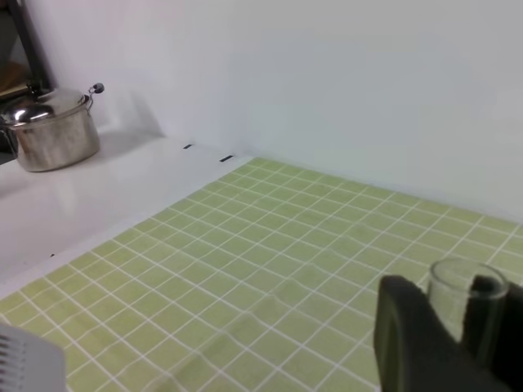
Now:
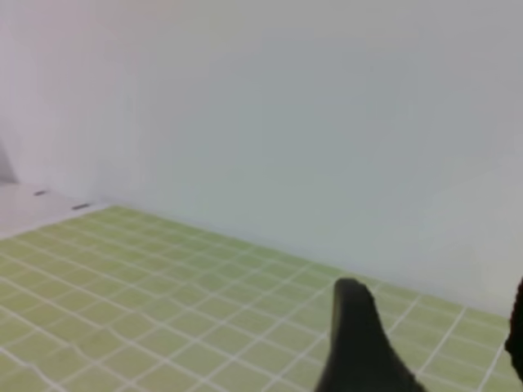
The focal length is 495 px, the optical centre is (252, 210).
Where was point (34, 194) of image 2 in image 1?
[184, 148]
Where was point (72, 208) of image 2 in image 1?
[220, 160]
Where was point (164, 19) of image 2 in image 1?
out of view
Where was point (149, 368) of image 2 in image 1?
[337, 314]
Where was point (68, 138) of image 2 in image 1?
[209, 98]
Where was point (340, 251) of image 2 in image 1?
[479, 196]
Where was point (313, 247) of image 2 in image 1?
[452, 193]
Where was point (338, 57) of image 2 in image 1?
[478, 24]
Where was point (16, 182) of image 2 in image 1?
[163, 136]
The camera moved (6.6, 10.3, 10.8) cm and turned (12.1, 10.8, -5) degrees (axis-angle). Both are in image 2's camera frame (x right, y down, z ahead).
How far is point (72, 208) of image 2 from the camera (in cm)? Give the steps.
In image 1: (220, 160)
Lens distortion: small
With the camera's turn undone = (220, 160) rotated by (-12.1, -10.8, 5) degrees = (124, 258)
Shift in x = 124 − 72 = 52 px
Pixels from centre = 124 − 252 = -128 px
Depth = (focal length × move right − pixels from centre × move ahead) / shift = (495 × 6.6 − (-128) × 10.8) / 52 = (3267 − (-1382.4)) / 52 = 4649.4 / 52 = 89.4 cm
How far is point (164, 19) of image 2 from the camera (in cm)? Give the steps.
In image 1: out of view, so can't triangulate
Depth by eye ≈ 70.0 cm
